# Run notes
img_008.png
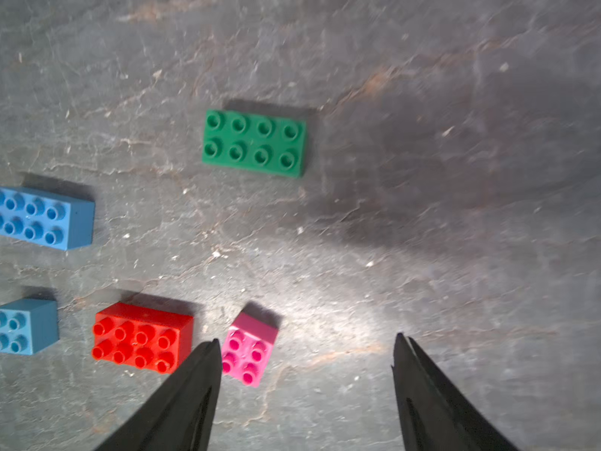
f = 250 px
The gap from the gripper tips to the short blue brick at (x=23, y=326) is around 23.2 centimeters.
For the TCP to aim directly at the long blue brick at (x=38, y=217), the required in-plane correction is 19.2 centimeters to the left and 0.9 centimeters up.
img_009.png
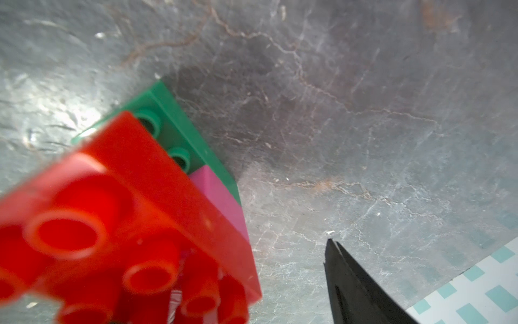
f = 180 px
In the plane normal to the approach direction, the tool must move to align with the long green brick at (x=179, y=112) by 3.8 centimeters to the left and 6.9 centimeters up.
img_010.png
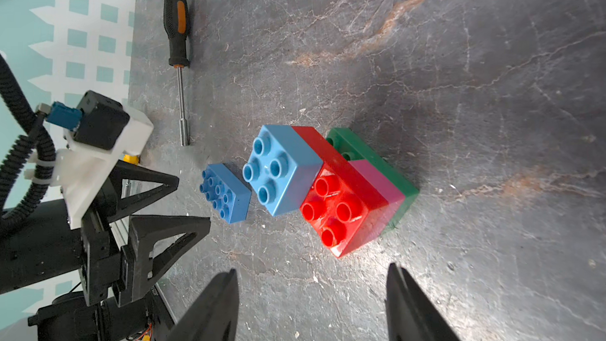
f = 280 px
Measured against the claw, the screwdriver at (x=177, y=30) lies left.
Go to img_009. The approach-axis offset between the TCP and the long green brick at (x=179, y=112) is 1.6 centimeters.
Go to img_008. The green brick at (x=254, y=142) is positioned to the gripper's left.
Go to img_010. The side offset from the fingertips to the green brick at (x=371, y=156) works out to 3.5 centimeters to the right.
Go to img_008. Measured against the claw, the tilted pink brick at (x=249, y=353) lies left.
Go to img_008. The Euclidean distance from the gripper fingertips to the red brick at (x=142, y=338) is 14.6 centimeters.
